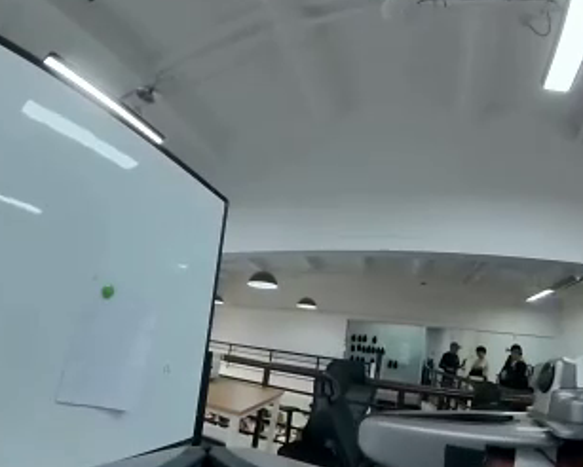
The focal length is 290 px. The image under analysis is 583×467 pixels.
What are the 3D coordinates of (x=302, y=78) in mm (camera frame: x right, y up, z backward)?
(153, 1480, -2761)

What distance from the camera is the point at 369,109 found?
307.4cm

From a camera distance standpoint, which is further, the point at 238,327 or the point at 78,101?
the point at 238,327

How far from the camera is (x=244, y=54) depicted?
249.2cm

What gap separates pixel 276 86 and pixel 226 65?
51.1 centimetres

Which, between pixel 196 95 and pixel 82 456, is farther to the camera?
pixel 196 95

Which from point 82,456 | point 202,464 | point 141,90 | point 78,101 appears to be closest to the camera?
point 202,464

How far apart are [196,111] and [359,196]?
2.021 meters

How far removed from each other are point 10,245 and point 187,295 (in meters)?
0.493

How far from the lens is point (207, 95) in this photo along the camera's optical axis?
2.881 metres

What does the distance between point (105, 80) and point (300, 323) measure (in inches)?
200.83

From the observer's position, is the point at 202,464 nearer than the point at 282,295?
Yes

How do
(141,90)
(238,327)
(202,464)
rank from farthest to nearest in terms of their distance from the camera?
(238,327) > (141,90) > (202,464)

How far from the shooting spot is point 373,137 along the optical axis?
3.337 meters

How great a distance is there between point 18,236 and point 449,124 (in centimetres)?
365.4

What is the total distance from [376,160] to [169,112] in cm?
232.5

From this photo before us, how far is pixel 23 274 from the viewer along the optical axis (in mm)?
346

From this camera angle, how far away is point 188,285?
0.775 meters

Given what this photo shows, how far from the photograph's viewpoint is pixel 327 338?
18.369ft

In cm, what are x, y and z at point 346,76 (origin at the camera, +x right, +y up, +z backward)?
(55.4, 147.8, -273.9)

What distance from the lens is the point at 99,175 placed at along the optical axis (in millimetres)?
530

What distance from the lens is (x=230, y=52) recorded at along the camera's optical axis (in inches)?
96.67

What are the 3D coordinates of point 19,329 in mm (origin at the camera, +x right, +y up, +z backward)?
(-444, -138, -319)
